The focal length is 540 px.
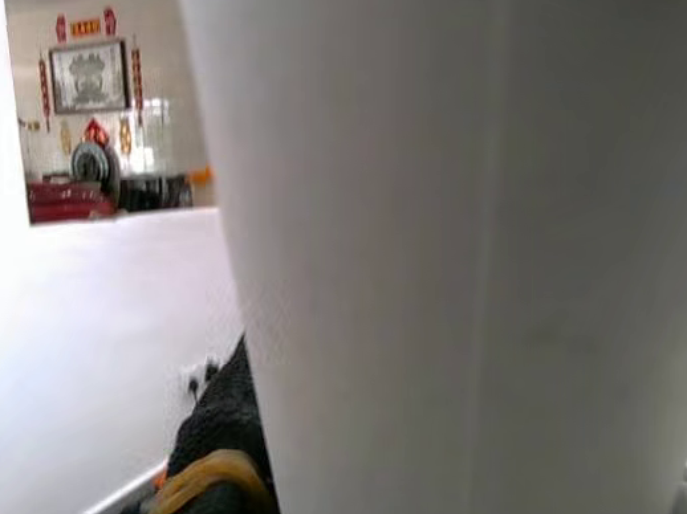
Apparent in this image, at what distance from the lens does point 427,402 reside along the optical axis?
0.164 feet

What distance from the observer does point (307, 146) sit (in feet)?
0.156

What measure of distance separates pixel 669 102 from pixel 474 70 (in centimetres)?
1.6

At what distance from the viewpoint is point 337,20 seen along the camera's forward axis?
0.145ft

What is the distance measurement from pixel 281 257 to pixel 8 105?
1.242 metres

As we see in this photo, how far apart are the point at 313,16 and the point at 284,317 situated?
2.8 centimetres

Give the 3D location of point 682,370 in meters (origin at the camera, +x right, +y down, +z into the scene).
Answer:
(0.032, 0.011, 0.049)

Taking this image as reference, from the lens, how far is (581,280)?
0.045 meters

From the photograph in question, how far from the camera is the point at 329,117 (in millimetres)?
46

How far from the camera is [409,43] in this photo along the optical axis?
4.3 cm

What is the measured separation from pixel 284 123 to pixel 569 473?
0.043 metres

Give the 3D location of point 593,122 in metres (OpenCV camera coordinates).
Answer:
(0.021, -0.011, 0.042)

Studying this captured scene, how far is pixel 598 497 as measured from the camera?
0.173 feet

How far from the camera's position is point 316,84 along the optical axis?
1.83 inches

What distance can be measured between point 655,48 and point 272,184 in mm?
34

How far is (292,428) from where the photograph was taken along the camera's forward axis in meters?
0.058

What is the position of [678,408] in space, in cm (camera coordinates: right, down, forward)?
(3.3, 1.5, 5.1)
